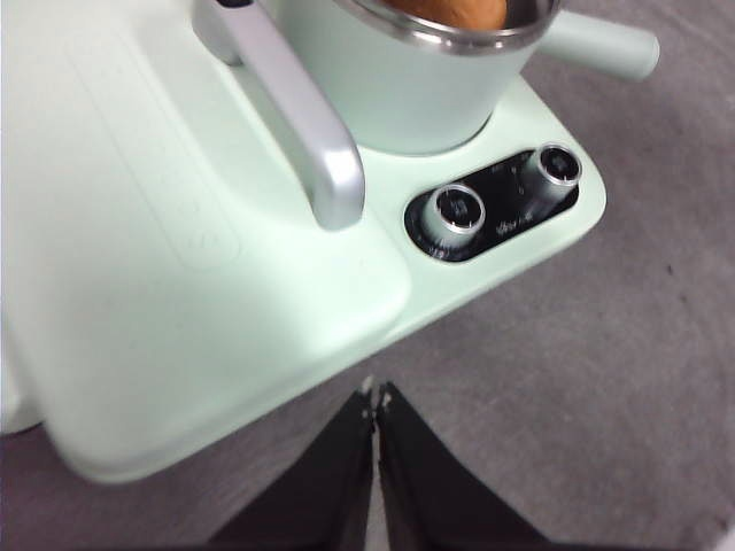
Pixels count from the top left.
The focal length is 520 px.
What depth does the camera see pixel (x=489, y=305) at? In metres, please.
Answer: Estimated at 0.361 m.
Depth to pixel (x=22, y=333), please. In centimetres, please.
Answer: 20.2 cm from the camera.
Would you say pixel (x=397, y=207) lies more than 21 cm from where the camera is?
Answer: yes
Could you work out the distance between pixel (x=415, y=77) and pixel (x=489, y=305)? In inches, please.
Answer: 6.5 in
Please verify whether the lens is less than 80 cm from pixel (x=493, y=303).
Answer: yes
